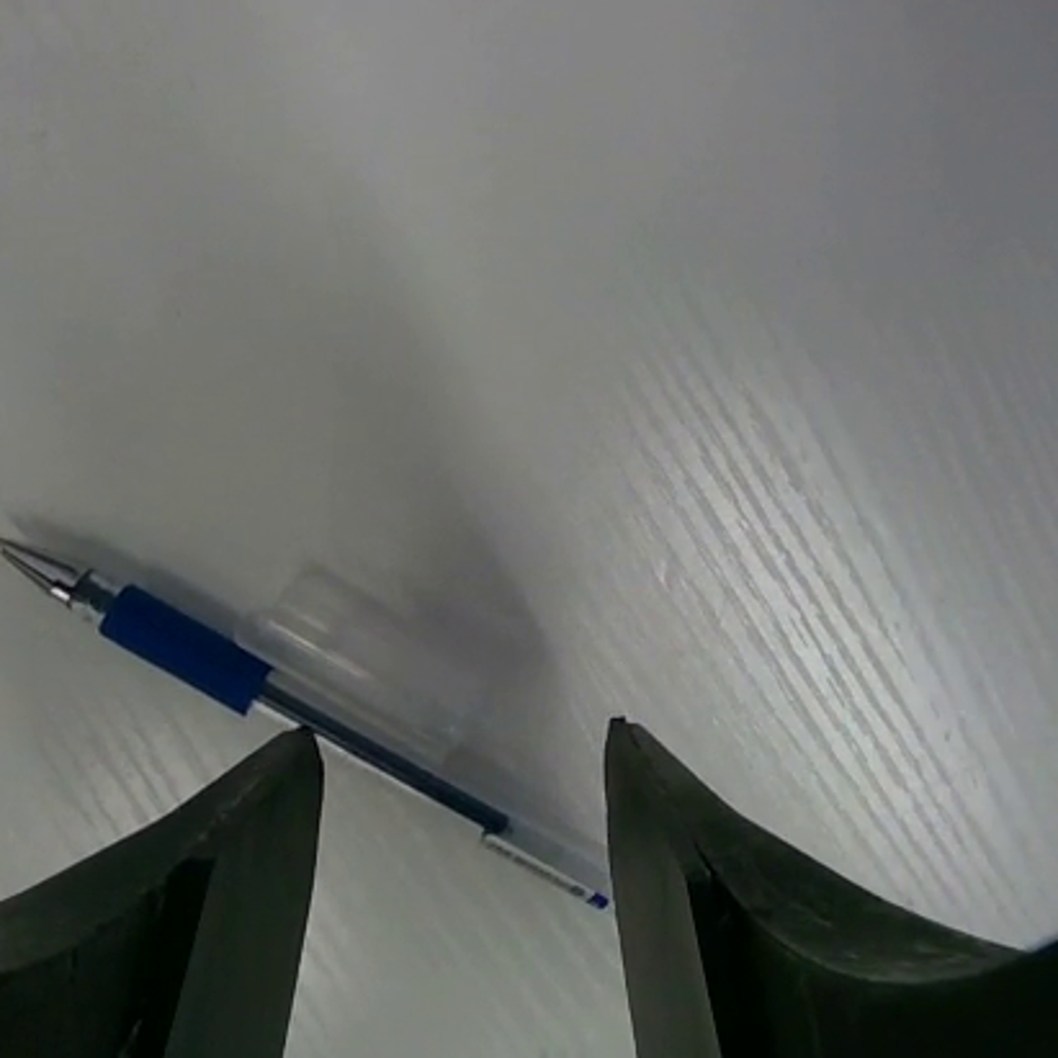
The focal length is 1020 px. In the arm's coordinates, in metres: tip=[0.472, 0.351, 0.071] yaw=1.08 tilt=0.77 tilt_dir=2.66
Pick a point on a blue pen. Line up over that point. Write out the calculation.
Blue pen: at (140, 621)
Going straight down, the gripper lands at: (469, 701)
Offset right in the image ≈ -0.057 m
Offset up in the image ≈ 0.015 m
Image right, in the arm's axes = (cos(yaw), sin(yaw)) = (cos(1.08), sin(1.08)) = (0.471, 0.882)
Image up, in the arm's axes = (-sin(yaw), cos(yaw)) = (-0.882, 0.471)
Move = offset right × image right + offset up × image up = -0.057 × (0.471, 0.882) + 0.015 × (-0.882, 0.471) = (-0.040, -0.043) m
New position = tip + move = (0.472, 0.351) + (-0.040, -0.043) = (0.432, 0.308) m
Distance to move = √((-0.040)² + (-0.043)²) = 0.059 m
Lined up before the move (within 0.02 m)? 0.059 ≥ 0.02, so no
